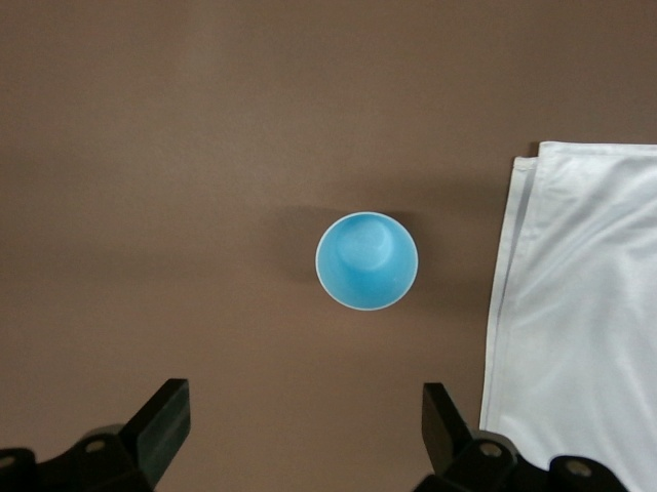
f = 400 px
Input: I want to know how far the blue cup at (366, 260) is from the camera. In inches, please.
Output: 15.1 in
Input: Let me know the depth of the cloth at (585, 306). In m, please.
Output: 0.375 m
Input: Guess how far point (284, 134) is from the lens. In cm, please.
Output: 37.1 cm
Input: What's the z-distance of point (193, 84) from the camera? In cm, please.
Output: 37.0 cm
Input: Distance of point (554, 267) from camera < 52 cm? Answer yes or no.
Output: yes
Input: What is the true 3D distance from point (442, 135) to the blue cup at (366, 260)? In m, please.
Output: 0.135 m
